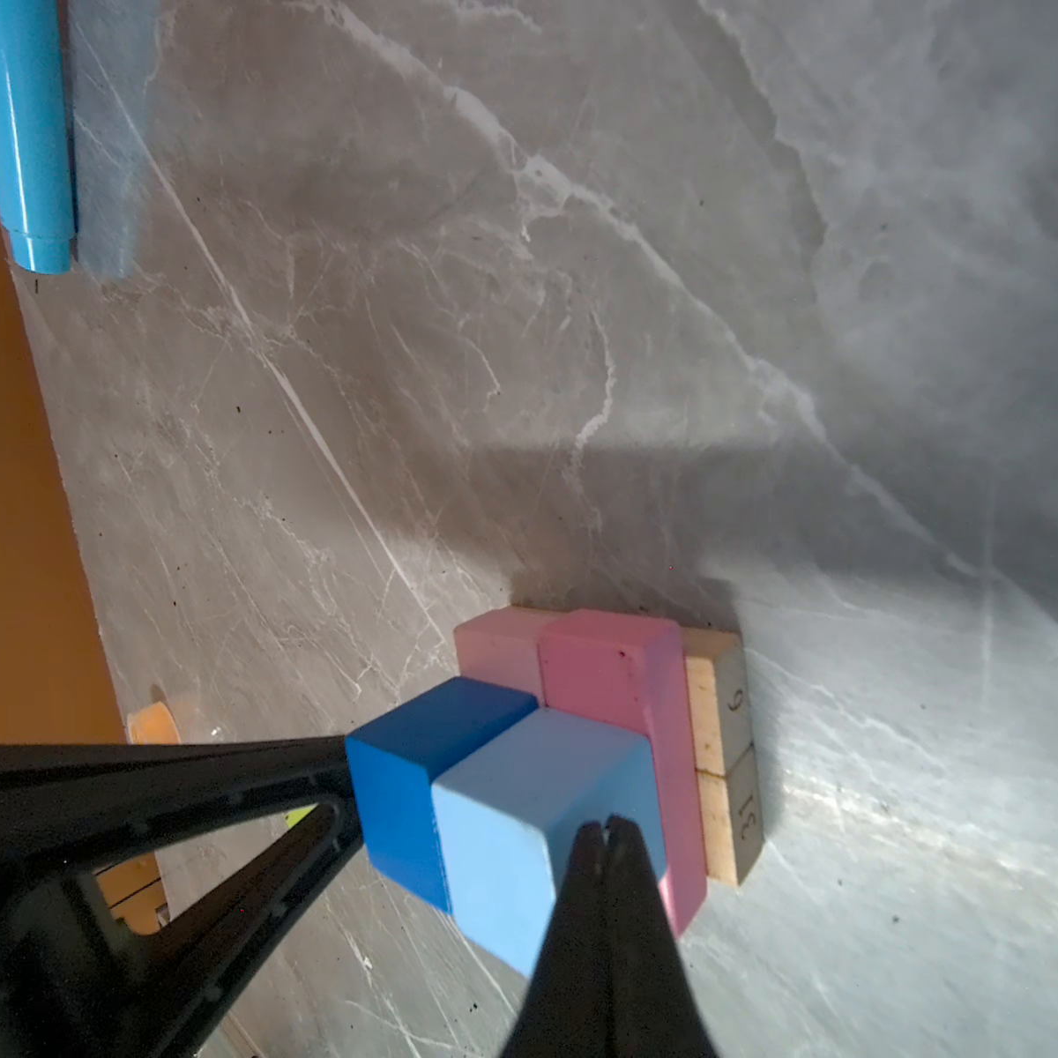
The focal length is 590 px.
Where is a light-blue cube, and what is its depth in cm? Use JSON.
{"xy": [565, 769], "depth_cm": 10.7}
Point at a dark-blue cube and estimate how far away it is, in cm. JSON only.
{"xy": [412, 743], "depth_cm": 12.0}
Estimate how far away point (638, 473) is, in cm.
14.1
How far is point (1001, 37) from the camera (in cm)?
8.7
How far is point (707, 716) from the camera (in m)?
0.12
